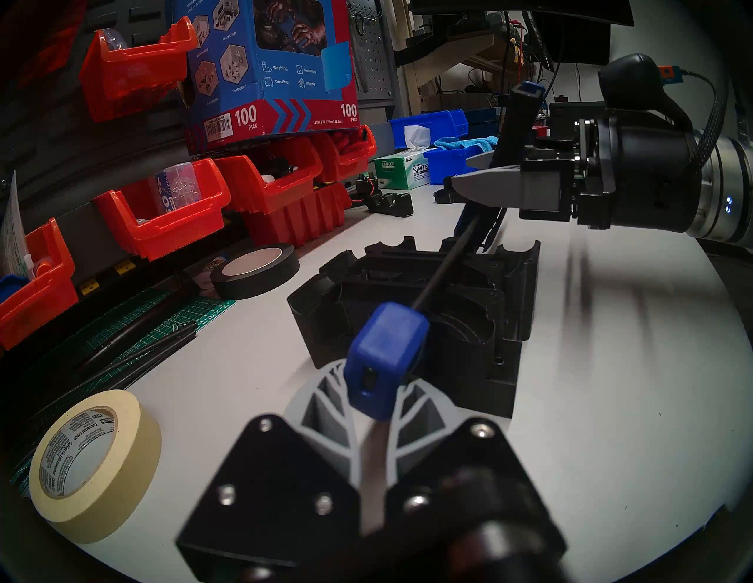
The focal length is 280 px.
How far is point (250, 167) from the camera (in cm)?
29.9
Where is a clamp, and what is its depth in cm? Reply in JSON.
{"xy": [384, 358], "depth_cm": 10.6}
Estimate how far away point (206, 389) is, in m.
0.201
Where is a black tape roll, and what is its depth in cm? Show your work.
Position in the image: (253, 269)
Endpoints: (213, 285), (297, 258)
Size in the image = sqrt((297 - 213)^2 + (285 - 258)^2) = 88 px
Actual size: about 10.4 cm
Depth = focal length * actual size / size in the image = 280 * 10.4 / 88 = 33.1 cm
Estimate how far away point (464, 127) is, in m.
0.719
